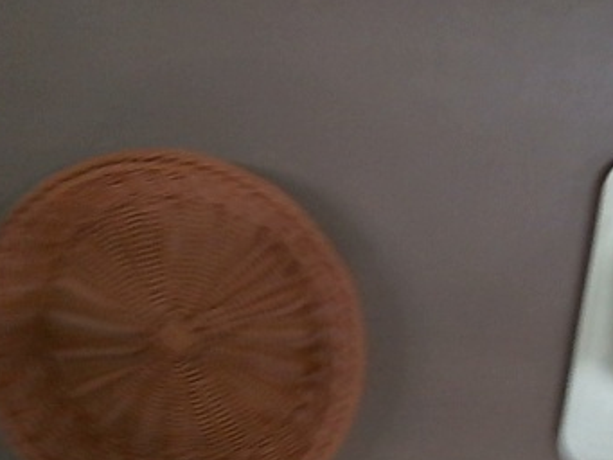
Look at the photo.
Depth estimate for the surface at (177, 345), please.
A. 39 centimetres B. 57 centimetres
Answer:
B
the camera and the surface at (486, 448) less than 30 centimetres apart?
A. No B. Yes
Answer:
A
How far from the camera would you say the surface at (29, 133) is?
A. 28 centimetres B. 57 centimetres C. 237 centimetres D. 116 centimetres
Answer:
B
